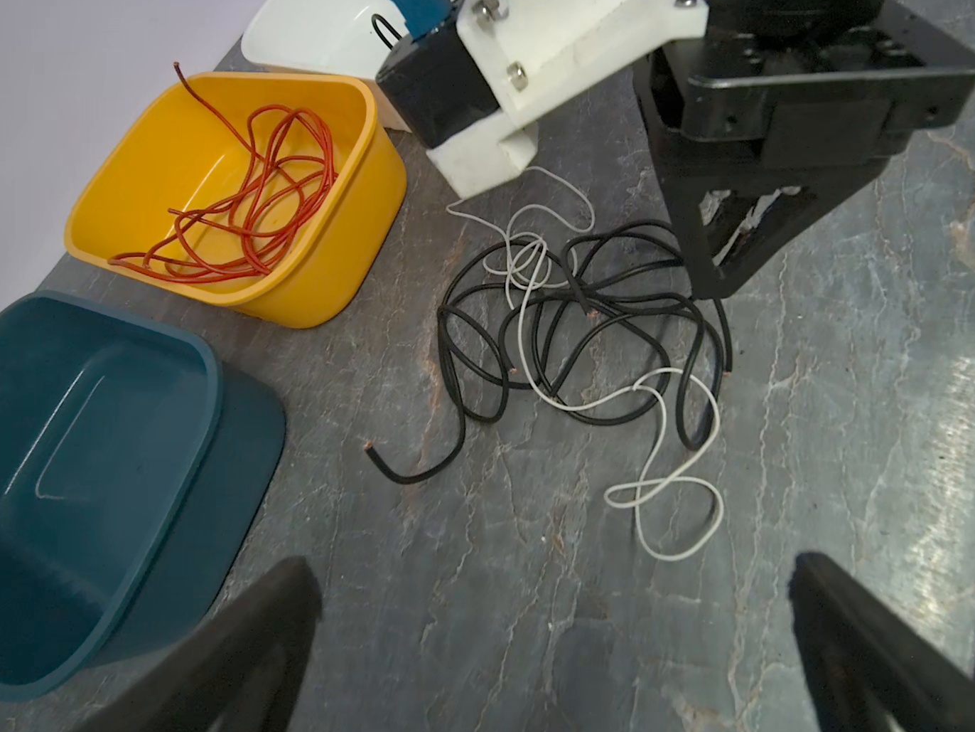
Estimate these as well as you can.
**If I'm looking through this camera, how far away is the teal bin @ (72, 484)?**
0.333 m.

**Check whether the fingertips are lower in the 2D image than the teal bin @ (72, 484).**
Yes.

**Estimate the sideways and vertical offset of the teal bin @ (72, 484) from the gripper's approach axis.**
The gripper should go 0.324 m left and 0.161 m down.

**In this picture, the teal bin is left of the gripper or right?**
Left, no doubt.

